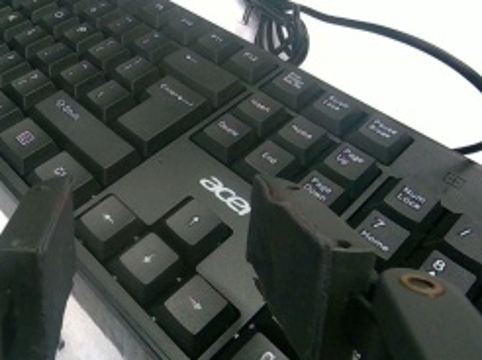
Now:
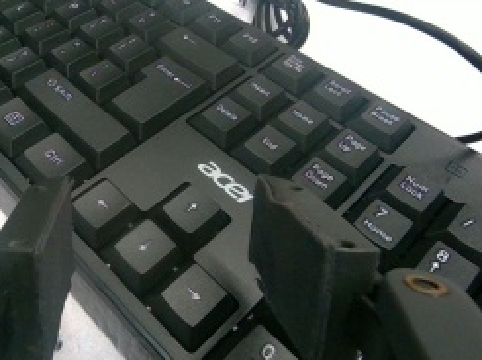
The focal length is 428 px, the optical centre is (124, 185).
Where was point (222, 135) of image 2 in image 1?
[223, 151]
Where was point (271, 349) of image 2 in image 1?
[270, 356]
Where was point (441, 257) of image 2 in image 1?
[438, 266]
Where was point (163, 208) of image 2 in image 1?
[167, 221]
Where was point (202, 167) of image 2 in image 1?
[204, 181]
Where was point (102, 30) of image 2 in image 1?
[110, 51]
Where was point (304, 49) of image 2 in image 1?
[304, 66]
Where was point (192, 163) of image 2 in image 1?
[195, 178]
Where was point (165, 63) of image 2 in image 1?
[168, 83]
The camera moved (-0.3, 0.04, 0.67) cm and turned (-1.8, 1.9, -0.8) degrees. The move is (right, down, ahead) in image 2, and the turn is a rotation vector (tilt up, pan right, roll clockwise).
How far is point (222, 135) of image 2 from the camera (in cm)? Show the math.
Match in image 1: (223, 151)
Lens distortion: small
Without the rotation = (223, 151) rotated by (1.8, -1.9, 0.8) degrees = (209, 139)
Parallax in x = 209 - 222 = -13 px
Pixels from centre = 209 - 124 = 85 px
Depth = (focal length * move right - pixels from centre * move ahead) / parallax = (428 * (-0.3) - 85 * 0.67) / (-13) = (-128.4 - 56.95) / (-13) = -185.35 / (-13) = 14.3 cm
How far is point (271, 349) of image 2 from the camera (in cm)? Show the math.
Match in image 1: (270, 356)
Lens distortion: small
Without the rotation = (270, 356) rotated by (1.8, -1.9, 0.8) degrees = (250, 341)
Parallax in x = 250 - 271 = -21 px
Pixels from centre = 250 - 124 = 126 px
Depth = (focal length * move right - pixels from centre * move ahead) / parallax = (428 * (-0.3) - 126 * 0.67) / (-21) = (-128.4 - 84.42) / (-21) = -212.82 / (-21) = 10.1 cm
